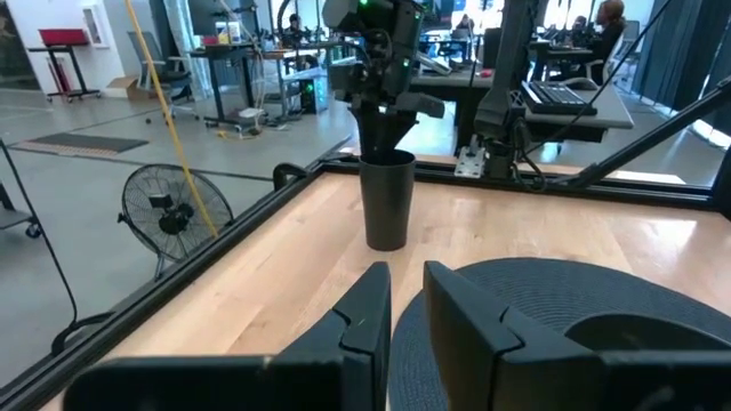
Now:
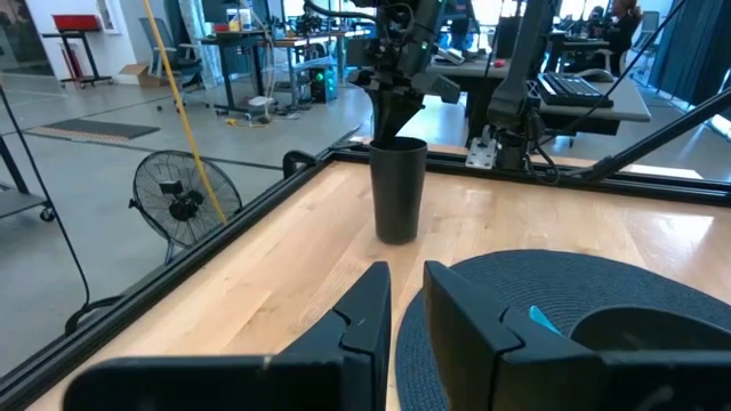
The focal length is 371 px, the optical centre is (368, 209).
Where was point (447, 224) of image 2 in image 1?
[437, 234]
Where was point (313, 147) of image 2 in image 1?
[303, 159]
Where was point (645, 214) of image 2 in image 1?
[631, 219]
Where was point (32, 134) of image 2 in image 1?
[17, 149]
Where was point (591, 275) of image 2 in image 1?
[579, 282]
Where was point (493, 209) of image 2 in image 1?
[483, 218]
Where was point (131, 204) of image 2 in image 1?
[120, 219]
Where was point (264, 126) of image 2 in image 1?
[254, 137]
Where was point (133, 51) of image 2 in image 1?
[121, 65]
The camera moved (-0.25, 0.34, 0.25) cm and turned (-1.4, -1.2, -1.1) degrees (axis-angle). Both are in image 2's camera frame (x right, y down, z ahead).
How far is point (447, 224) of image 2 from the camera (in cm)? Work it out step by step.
In image 1: (437, 234)
Lens distortion: small
Corrected for the turn = (437, 234) rotated by (1.4, 1.2, 1.1) degrees = (445, 226)
Shift in x = 445 − 447 = -2 px, too small to triangulate
Depth ≈ 56.5 cm
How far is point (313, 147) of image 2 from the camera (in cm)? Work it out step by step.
In image 1: (303, 159)
Lens distortion: small
Corrected for the turn = (303, 159) rotated by (1.4, 1.2, 1.1) degrees = (312, 149)
Shift in y = 149 − 147 = 2 px, too small to triangulate
Depth ≈ 363.0 cm
